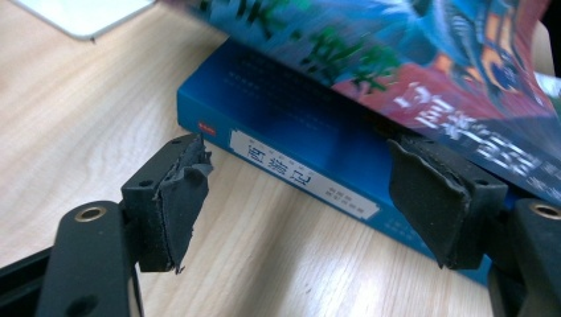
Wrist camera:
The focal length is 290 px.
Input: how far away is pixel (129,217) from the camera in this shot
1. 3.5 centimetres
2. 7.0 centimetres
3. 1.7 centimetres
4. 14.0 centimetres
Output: 2
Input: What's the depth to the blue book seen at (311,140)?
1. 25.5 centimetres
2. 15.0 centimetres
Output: 2
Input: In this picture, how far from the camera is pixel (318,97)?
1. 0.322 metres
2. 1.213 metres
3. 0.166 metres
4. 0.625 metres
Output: 3
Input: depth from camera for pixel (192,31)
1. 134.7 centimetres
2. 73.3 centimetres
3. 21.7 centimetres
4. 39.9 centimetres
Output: 3
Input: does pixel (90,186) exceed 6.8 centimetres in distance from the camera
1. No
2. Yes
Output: 2
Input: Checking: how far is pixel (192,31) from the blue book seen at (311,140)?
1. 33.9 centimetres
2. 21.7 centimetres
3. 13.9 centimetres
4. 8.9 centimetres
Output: 3
